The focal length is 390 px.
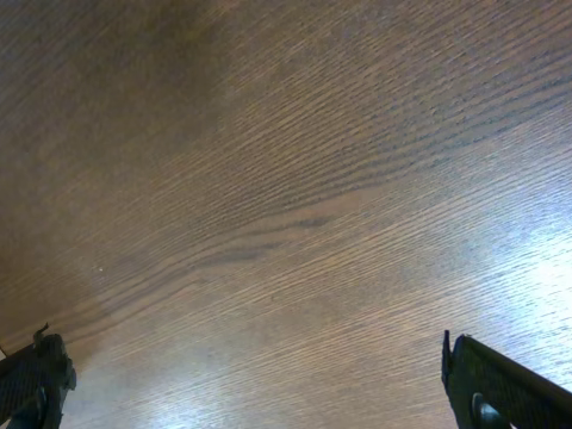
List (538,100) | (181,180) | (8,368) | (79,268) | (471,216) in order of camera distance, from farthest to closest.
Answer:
(79,268) → (181,180) → (471,216) → (538,100) → (8,368)

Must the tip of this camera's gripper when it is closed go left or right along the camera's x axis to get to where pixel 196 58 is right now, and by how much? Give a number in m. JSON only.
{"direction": "left", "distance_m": 0.047}

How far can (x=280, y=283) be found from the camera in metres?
0.263

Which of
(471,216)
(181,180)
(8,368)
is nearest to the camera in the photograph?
(8,368)

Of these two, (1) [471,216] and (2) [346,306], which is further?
(2) [346,306]

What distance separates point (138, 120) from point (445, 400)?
27.8cm

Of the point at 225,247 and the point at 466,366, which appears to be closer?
the point at 466,366

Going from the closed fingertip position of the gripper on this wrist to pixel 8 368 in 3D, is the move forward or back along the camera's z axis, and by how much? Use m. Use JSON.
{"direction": "back", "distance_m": 0.025}

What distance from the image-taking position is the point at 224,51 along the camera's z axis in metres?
0.224

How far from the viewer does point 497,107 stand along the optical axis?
21.1 cm

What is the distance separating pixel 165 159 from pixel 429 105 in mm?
163

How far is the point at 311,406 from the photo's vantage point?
289mm

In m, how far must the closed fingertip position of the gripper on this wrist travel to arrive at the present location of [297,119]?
0.162

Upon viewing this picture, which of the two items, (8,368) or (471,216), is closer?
(8,368)

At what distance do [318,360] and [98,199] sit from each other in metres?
0.194

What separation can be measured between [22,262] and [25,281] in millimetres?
17

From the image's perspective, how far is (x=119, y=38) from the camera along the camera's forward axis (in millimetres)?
231

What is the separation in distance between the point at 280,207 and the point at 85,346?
209 mm

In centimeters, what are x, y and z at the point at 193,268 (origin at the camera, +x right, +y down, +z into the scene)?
(-6.6, 3.8, 27.0)

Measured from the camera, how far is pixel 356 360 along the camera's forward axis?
271mm

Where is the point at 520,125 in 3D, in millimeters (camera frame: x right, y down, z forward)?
(124, -47, 212)

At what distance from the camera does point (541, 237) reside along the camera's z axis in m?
0.228

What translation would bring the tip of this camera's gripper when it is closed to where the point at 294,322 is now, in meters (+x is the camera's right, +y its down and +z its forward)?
(0.012, 0.040, 0.175)

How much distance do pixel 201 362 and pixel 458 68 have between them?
0.855ft

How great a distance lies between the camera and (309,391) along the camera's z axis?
11.24 inches

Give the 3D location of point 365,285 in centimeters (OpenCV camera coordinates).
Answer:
(5.0, 4.6, 25.3)

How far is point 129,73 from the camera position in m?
0.236
